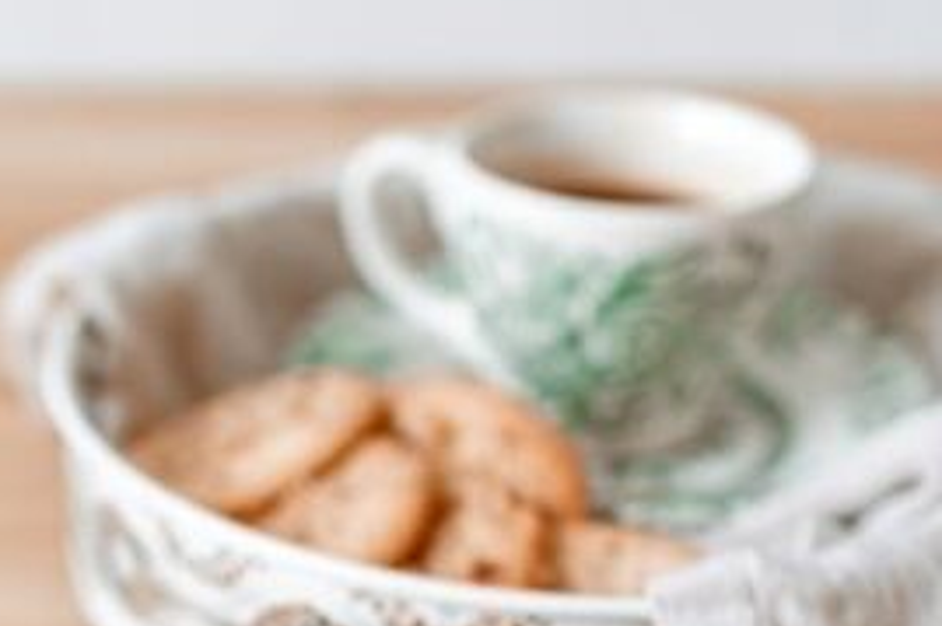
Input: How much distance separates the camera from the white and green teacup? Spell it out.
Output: eighty-five centimetres
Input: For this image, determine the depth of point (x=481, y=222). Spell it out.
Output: eighty-seven centimetres
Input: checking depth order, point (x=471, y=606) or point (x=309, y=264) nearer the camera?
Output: point (x=471, y=606)
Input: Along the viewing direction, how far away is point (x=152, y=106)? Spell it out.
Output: one hundred eighteen centimetres
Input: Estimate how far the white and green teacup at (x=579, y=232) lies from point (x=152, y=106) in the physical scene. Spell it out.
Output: thirty-six centimetres
